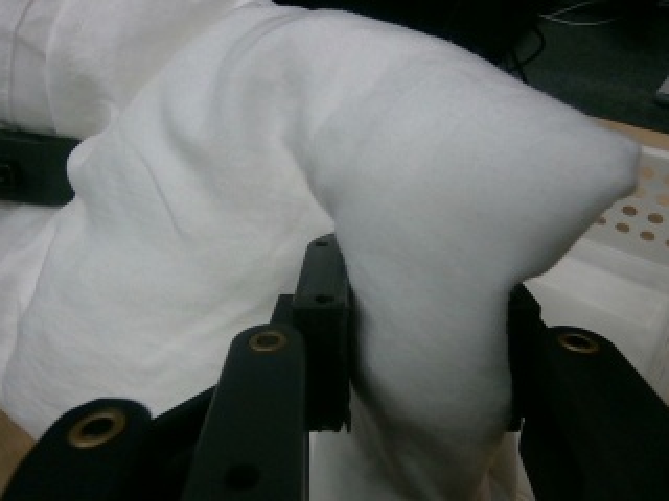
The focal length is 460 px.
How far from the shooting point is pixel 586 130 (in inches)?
2.60

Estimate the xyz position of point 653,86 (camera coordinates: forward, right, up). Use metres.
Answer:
(1.353, 0.982, 0.506)

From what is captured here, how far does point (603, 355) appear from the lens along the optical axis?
67 millimetres

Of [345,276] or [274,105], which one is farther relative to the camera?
[274,105]

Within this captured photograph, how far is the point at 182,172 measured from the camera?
131 mm

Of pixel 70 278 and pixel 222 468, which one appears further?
pixel 70 278

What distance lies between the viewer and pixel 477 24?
5.320 ft

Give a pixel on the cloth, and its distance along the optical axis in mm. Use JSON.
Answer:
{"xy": [431, 314], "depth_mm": 78}

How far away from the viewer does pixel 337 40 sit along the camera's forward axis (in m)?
0.10

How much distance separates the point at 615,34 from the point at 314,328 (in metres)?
1.97

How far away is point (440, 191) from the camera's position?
7.3 centimetres

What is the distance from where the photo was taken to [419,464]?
0.09 metres

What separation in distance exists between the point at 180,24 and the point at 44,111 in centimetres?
5.2

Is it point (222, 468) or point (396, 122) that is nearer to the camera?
point (222, 468)

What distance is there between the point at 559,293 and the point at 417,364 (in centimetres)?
25.7

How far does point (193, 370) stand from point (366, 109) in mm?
95

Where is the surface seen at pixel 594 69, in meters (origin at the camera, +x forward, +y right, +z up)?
(1.471, 0.866, 0.602)

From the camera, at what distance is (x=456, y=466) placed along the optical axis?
0.275 ft
